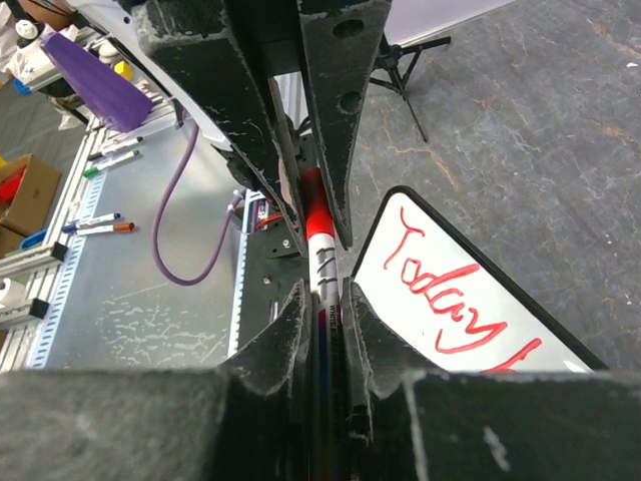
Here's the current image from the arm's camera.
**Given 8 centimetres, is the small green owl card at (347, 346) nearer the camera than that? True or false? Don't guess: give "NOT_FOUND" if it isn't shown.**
NOT_FOUND

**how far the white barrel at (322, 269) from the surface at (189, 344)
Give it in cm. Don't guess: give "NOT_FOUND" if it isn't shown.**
45.7 centimetres.

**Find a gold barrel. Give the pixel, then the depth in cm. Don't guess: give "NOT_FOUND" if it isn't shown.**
NOT_FOUND

